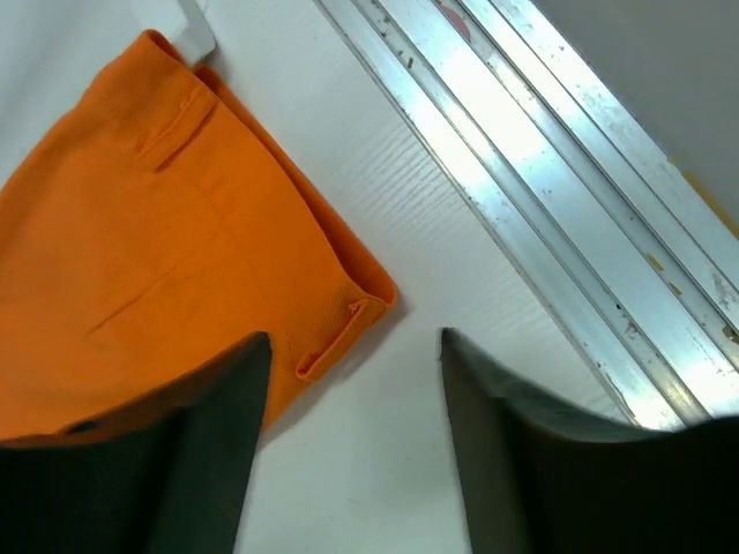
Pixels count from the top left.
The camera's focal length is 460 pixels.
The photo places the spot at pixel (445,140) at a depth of 21.9 cm.
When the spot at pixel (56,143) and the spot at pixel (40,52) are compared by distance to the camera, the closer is the spot at pixel (56,143).
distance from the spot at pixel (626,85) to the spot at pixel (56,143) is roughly 29.3 cm
